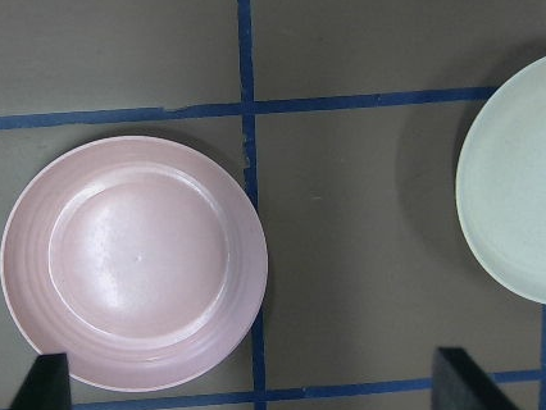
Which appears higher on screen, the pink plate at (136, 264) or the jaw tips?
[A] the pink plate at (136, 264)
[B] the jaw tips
[A] the pink plate at (136, 264)

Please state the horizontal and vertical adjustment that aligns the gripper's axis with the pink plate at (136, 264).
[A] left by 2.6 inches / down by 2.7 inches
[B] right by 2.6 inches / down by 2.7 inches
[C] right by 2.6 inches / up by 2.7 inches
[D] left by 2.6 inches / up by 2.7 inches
[A] left by 2.6 inches / down by 2.7 inches

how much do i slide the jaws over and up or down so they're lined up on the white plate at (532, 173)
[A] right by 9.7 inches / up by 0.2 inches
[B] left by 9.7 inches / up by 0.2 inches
[A] right by 9.7 inches / up by 0.2 inches

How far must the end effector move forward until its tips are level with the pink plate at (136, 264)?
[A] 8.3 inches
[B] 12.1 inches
[B] 12.1 inches

